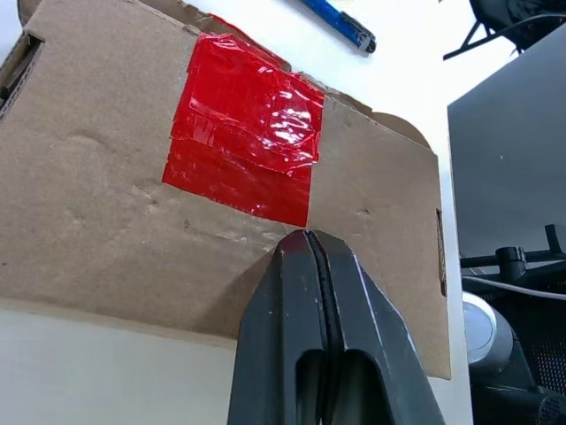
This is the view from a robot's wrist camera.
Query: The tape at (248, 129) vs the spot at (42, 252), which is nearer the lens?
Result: the spot at (42, 252)
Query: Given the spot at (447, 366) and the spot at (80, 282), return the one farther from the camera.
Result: the spot at (447, 366)
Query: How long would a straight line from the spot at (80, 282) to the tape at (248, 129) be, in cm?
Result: 6.3 centimetres
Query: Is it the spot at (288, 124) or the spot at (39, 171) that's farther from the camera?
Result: the spot at (288, 124)
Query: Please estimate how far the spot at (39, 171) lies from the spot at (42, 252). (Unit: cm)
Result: 1.9 centimetres
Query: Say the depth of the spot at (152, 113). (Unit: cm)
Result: 9.6 centimetres
